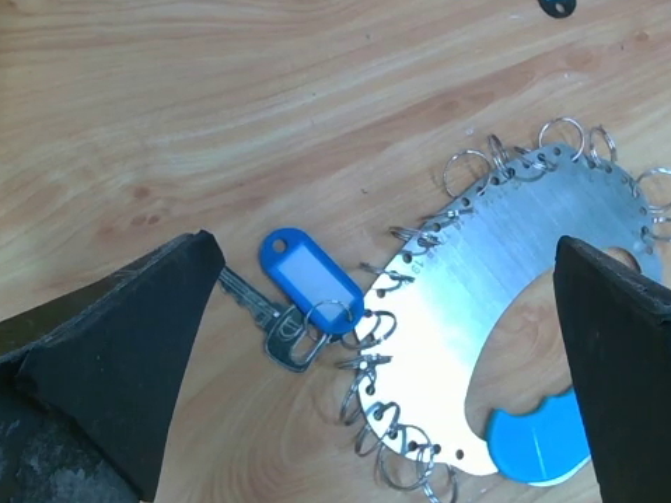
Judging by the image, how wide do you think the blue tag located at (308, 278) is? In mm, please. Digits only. 21
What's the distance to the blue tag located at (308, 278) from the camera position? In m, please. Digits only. 0.235
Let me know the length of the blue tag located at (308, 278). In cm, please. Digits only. 4.8
